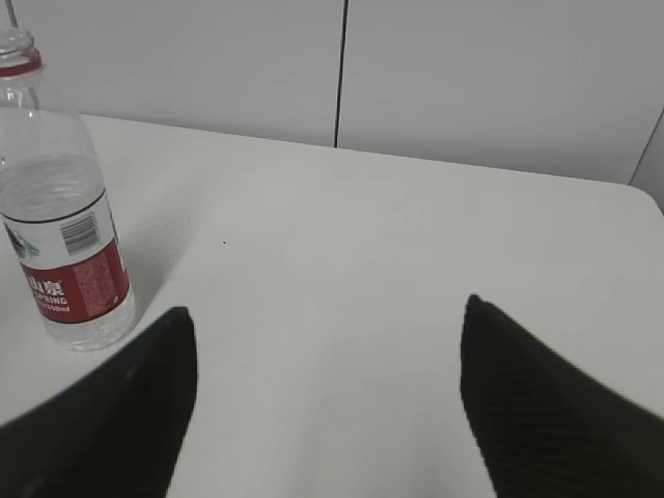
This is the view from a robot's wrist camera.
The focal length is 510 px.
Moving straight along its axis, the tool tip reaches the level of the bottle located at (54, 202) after 18.2 centimeters.
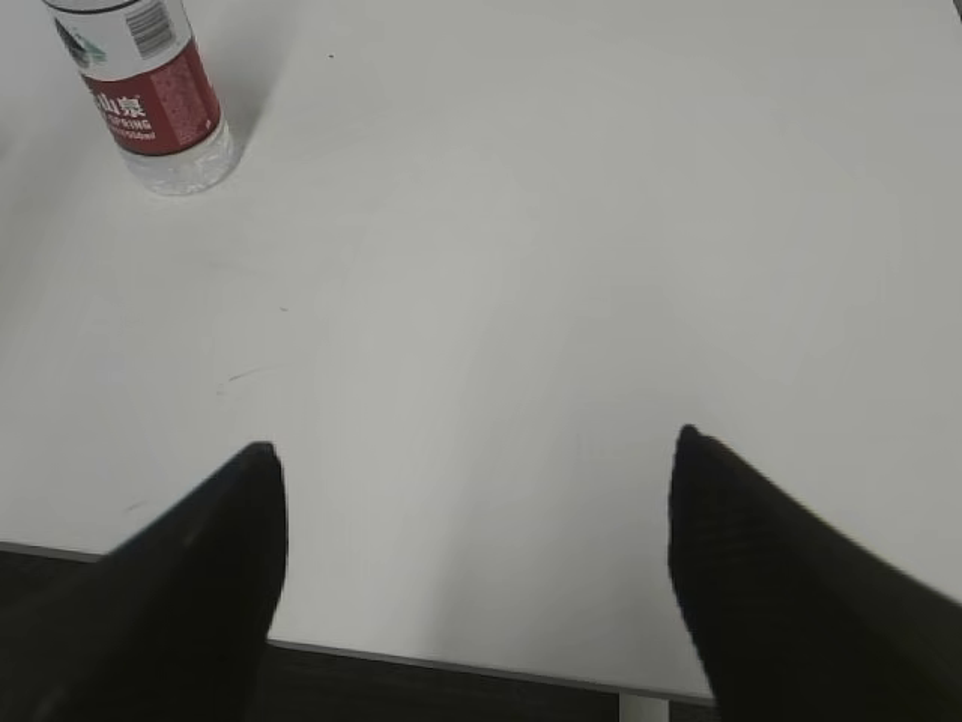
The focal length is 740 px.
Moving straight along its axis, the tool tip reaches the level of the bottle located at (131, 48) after 28.9 centimeters.
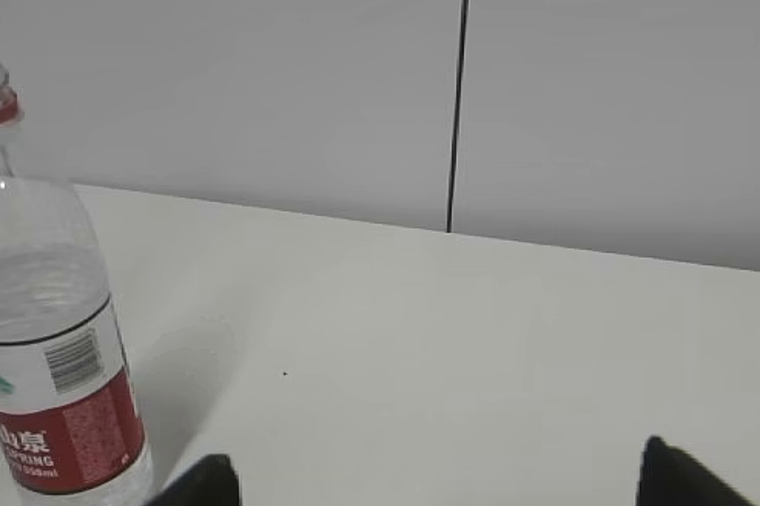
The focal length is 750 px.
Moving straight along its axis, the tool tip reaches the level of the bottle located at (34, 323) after 18.2 centimeters.
